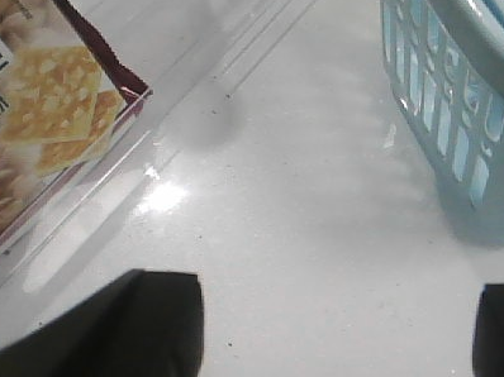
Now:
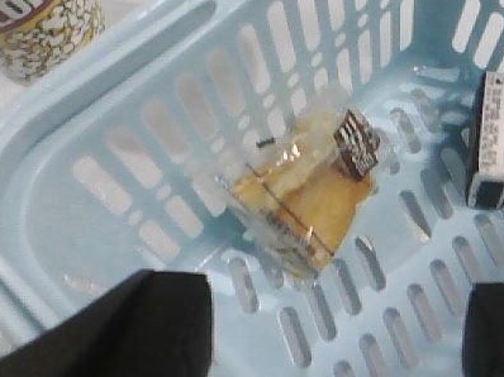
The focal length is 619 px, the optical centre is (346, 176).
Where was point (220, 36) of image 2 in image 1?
out of view
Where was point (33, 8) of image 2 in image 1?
out of view
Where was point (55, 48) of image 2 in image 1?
out of view
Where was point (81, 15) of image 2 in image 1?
out of view
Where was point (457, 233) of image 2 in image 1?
out of view
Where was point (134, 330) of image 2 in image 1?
on the gripper
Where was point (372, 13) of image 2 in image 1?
out of view
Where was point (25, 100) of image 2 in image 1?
out of view
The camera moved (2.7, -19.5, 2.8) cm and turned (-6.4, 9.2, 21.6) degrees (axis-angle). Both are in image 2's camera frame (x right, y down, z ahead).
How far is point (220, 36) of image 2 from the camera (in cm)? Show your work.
In image 1: out of view, so can't triangulate
Depth by eye ~ 28.2 cm
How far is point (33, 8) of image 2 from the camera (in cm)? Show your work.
In image 1: out of view, so can't triangulate
Depth by eye ~ 38.9 cm
